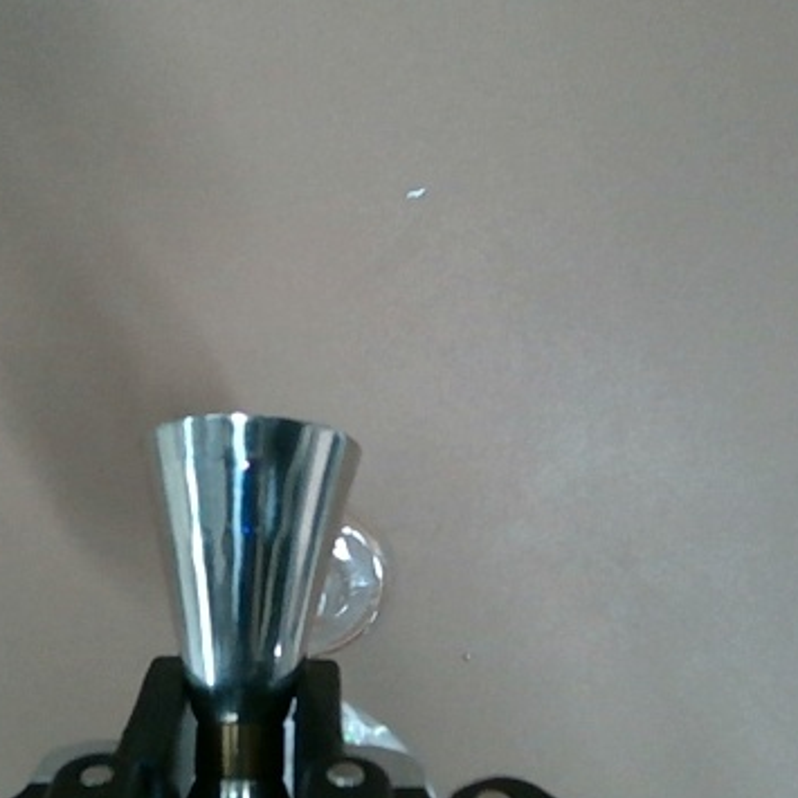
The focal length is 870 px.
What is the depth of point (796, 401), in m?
0.317
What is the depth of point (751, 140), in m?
0.288
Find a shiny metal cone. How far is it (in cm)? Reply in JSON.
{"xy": [252, 486], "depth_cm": 15.0}
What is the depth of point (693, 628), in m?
0.348
